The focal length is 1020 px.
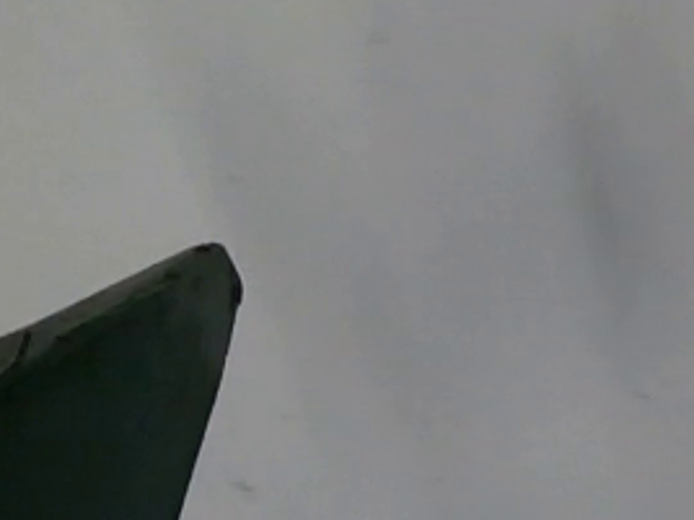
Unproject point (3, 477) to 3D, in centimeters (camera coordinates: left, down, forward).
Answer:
(3.0, 1.9, 10.0)

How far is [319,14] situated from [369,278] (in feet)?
0.31

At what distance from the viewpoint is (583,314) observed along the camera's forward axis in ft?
1.14

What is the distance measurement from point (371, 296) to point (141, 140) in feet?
0.29

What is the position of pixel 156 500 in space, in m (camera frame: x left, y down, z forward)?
(0.022, 0.029, 0.134)

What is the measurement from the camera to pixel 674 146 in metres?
0.30

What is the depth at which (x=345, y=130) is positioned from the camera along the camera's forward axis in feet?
1.04

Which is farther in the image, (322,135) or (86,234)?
(86,234)

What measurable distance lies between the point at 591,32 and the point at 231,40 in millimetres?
106

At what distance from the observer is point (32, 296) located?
37.4 cm

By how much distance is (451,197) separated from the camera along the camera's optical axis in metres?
0.33

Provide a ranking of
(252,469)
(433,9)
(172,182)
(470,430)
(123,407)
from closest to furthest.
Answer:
1. (123,407)
2. (433,9)
3. (172,182)
4. (470,430)
5. (252,469)

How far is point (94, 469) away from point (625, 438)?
0.966 feet

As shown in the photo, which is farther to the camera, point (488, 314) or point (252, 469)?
point (252, 469)

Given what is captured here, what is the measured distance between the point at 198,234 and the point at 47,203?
1.88 inches

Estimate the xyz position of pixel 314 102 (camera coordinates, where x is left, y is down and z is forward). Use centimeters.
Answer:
(1.0, -4.8, 31.4)

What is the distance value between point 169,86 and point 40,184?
5.8 centimetres

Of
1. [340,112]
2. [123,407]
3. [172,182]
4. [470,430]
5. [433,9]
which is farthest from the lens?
[470,430]

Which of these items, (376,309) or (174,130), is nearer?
(174,130)

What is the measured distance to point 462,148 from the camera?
316 millimetres

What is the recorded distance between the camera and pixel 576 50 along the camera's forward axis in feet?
0.95

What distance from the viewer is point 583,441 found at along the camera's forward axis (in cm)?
38.1

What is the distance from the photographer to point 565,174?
0.32 m
